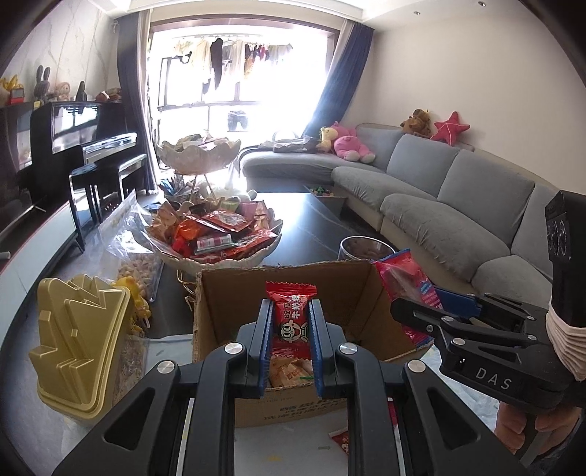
Tell me if the point at (x=195, y=113) is farther away than the point at (x=468, y=178).
Answer:
Yes
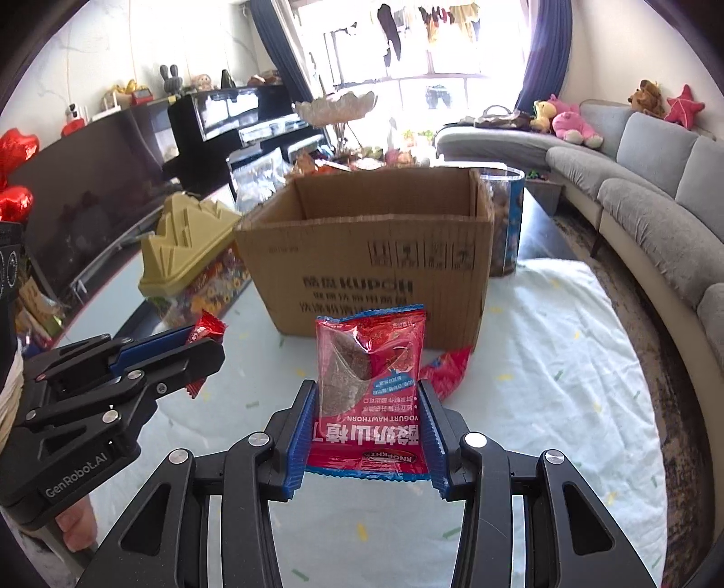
Tell me if the point at (x=293, y=342) is farther away than the point at (x=376, y=453).
Answer:
Yes
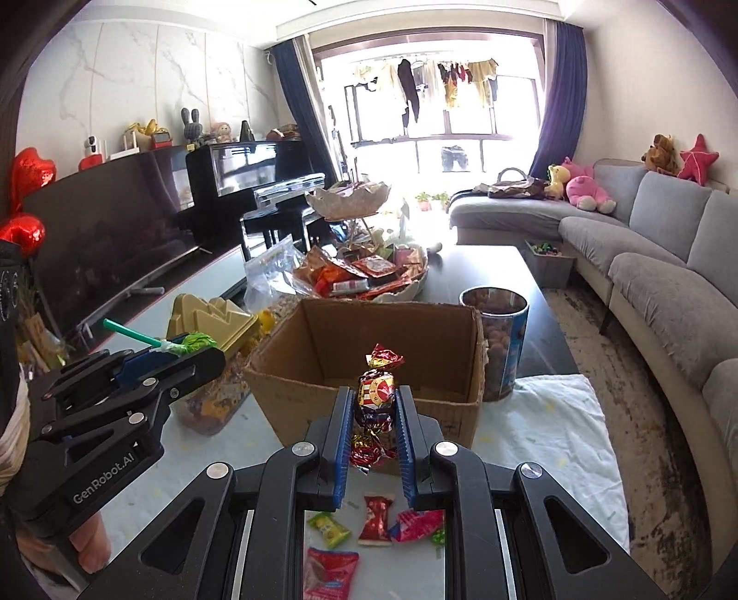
Tell me if the point at (x=239, y=150) is farther away than the point at (x=444, y=157).
Answer:
No
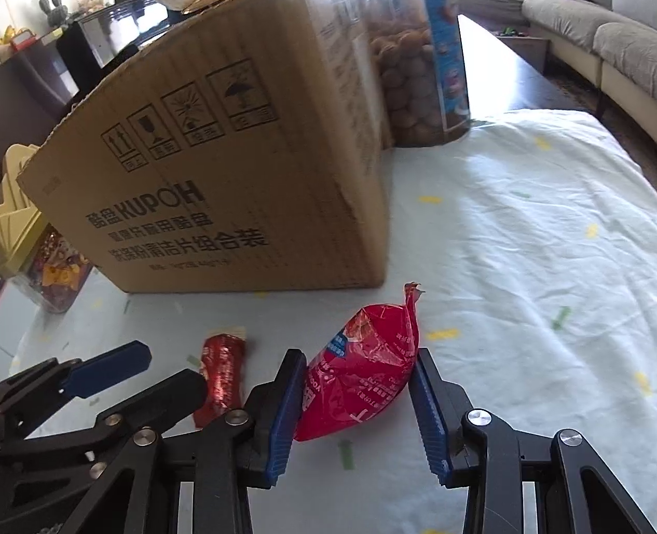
Tell me if the point at (x=352, y=491) is farther away than the point at (x=296, y=311).
Answer:
No
